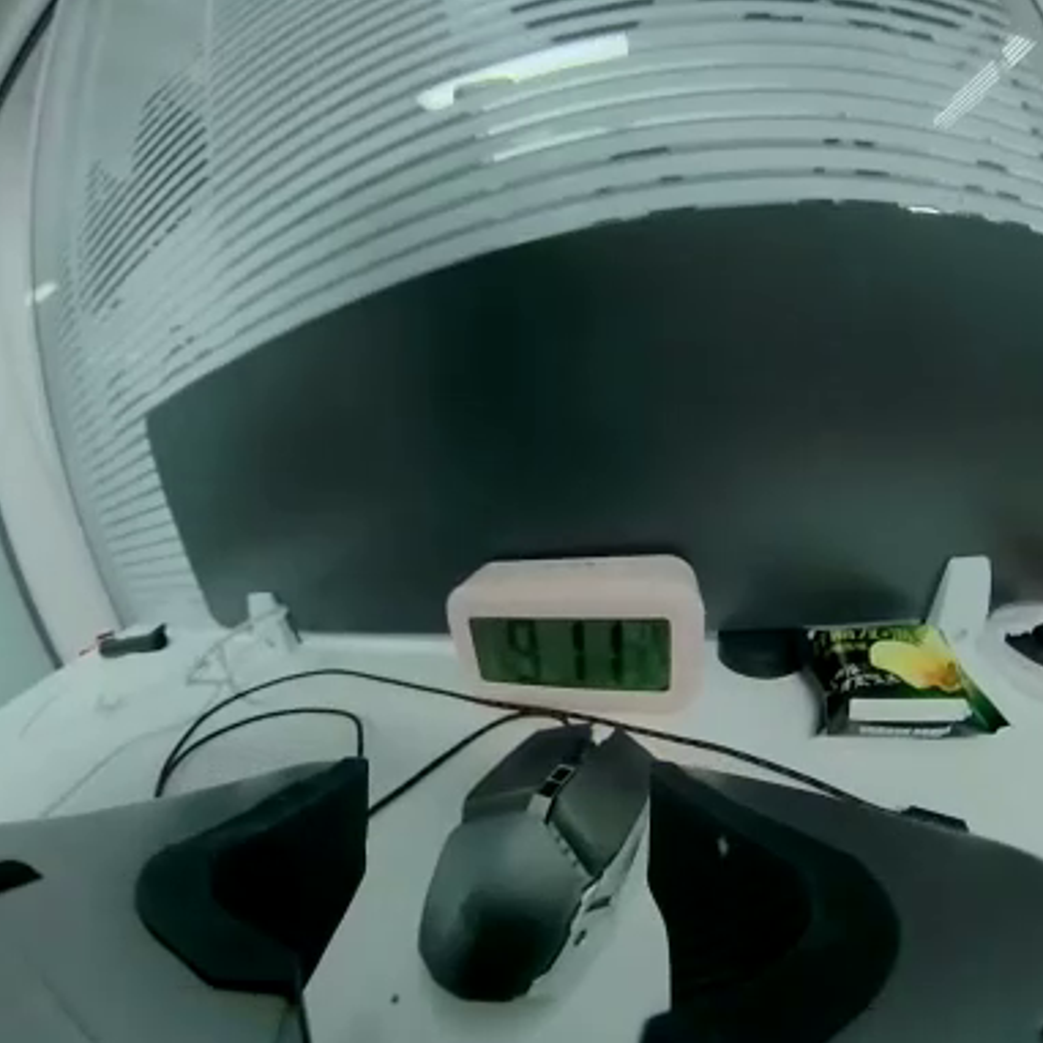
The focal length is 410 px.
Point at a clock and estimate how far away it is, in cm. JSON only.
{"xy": [593, 632], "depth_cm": 20.2}
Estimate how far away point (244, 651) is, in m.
0.369
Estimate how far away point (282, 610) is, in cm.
35.2
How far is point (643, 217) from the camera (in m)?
0.163
